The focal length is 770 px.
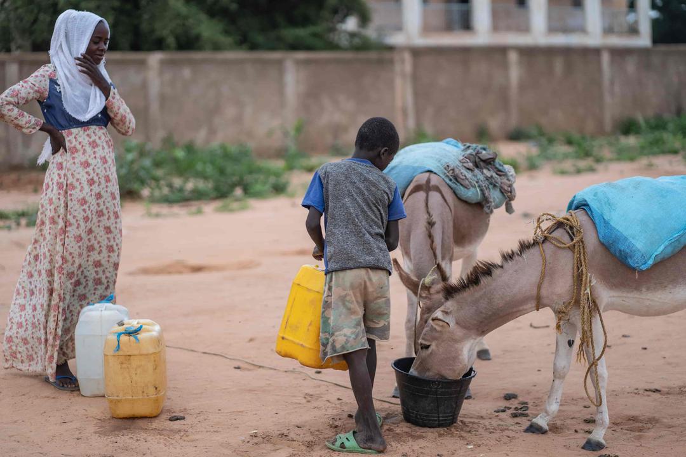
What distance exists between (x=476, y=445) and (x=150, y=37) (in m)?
16.1

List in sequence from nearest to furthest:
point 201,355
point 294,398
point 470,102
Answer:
point 294,398, point 201,355, point 470,102

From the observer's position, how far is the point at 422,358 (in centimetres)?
408

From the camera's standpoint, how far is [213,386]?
5.01 metres

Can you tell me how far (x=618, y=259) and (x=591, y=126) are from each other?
18.0 meters

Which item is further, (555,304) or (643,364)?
(643,364)

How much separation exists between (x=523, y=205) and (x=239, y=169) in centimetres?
523

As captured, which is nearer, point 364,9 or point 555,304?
point 555,304

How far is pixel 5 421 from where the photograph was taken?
437cm

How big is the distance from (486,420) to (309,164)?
11527mm

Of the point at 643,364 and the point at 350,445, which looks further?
the point at 643,364

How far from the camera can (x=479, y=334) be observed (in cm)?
402

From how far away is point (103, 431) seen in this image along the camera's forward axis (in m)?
4.21

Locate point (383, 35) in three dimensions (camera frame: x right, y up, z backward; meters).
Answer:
(1.52, 7.14, -28.33)

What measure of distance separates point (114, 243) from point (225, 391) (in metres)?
1.20

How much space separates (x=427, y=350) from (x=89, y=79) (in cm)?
269

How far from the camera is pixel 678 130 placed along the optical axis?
19.2 m

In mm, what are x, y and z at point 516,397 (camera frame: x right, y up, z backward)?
(1093, -1065, -4832)

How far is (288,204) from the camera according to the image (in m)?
12.0

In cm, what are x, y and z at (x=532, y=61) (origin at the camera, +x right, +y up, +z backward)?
(496, 438, -2003)

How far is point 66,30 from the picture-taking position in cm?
468

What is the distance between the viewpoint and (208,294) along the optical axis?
7391mm

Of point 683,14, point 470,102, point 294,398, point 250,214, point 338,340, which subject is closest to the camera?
point 338,340
